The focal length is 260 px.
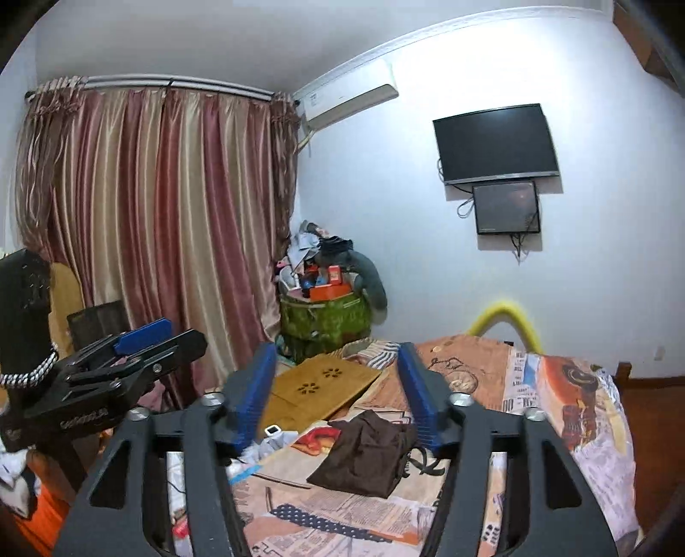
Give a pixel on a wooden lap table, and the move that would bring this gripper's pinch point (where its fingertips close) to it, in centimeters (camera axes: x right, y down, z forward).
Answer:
[325,386], offset (-3.4, 33.8, 79.5)

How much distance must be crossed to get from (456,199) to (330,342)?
49.54 inches

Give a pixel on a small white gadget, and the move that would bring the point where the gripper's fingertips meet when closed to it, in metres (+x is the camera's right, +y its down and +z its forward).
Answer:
(271,430), offset (-0.187, 0.394, 0.555)

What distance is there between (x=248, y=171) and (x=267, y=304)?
3.595ft

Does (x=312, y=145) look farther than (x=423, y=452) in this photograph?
Yes

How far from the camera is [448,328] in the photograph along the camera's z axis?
1667 millimetres

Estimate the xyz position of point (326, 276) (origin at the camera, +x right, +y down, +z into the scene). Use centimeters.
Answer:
(-5.3, -6.0, 187.2)

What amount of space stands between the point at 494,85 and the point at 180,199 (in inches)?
86.30

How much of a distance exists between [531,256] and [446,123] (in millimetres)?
954

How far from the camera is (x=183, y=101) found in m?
1.44

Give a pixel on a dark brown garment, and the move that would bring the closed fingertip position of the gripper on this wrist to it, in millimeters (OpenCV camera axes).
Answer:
(363, 454), offset (54, 290, 304)

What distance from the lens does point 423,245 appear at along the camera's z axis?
66.59 inches

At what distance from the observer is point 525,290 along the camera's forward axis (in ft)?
4.20

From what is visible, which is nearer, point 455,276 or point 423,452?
point 423,452

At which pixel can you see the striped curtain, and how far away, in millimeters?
(162, 223), 1465 millimeters

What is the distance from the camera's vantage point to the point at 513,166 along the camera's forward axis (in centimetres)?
111.7

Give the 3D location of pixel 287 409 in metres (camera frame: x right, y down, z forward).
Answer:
(-0.155, 0.411, 0.797)

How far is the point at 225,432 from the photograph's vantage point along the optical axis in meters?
0.07

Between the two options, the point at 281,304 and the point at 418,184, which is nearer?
the point at 418,184

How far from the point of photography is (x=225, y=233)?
69.94 inches

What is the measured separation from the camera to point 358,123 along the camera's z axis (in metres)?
1.80

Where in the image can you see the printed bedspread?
[570, 412]
